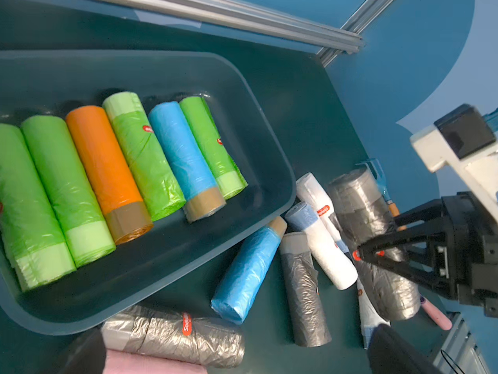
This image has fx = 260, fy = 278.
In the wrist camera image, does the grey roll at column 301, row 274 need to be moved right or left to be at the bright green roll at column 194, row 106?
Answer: Left
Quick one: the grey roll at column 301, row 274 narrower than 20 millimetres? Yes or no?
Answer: No
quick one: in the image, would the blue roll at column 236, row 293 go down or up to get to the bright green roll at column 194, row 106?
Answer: Up
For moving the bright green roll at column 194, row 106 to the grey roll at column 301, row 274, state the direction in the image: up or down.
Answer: Down
